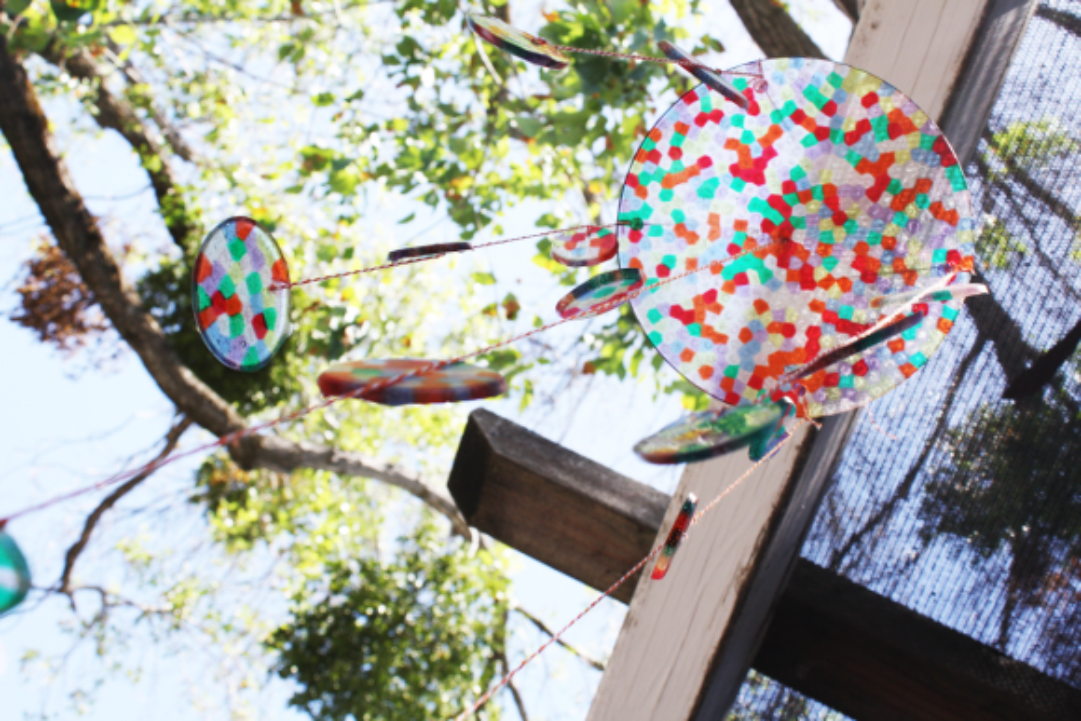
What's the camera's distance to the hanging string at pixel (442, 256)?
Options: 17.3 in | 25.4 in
25.4 in
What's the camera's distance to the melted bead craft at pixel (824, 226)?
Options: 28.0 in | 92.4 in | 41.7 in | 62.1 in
28.0 in
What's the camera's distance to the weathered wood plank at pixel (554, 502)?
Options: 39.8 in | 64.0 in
39.8 in
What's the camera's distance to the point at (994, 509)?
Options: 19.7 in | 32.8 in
32.8 in
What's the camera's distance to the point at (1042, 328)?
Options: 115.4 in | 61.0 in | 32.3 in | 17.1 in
32.3 in
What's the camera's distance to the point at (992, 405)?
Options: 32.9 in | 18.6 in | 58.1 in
32.9 in
